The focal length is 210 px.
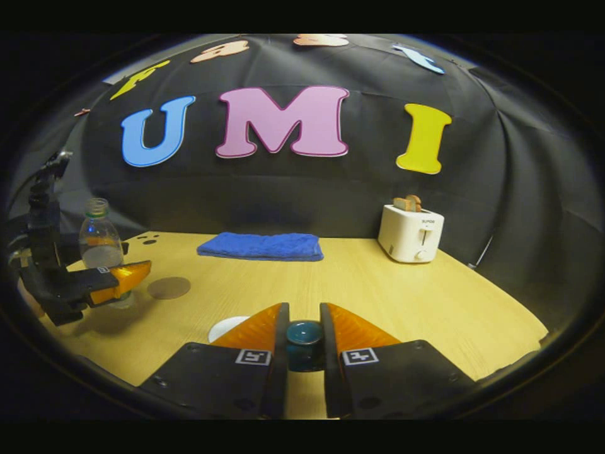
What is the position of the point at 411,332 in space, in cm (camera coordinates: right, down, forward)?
(17.0, 18.4, 23.7)

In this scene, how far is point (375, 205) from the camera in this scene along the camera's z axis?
2.127 feet

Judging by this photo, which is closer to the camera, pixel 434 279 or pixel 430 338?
pixel 430 338

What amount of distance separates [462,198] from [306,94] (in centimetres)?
68.4

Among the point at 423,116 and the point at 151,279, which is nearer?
the point at 151,279

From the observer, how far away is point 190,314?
0.941 feet

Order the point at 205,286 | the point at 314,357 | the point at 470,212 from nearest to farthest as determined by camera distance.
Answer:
1. the point at 314,357
2. the point at 205,286
3. the point at 470,212

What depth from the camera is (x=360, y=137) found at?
54.8 cm

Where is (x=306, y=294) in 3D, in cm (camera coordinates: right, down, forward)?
(0.8, 15.0, 37.4)

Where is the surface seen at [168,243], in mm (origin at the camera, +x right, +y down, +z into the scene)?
(-495, 66, 624)

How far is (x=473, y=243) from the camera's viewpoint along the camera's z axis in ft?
2.05

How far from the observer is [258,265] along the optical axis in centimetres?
50.8

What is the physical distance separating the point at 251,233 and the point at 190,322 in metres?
0.47

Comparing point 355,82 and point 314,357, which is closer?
point 314,357

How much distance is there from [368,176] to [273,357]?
0.63 metres

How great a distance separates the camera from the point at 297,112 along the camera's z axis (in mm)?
523

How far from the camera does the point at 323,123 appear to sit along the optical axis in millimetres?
534

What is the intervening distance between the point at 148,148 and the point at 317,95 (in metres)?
0.65

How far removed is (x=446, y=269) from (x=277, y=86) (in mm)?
804

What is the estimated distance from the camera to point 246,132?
54.5 centimetres

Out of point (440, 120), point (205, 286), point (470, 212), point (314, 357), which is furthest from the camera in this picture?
point (470, 212)

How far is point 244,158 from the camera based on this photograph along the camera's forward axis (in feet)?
1.92

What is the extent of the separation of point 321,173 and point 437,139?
43.3cm
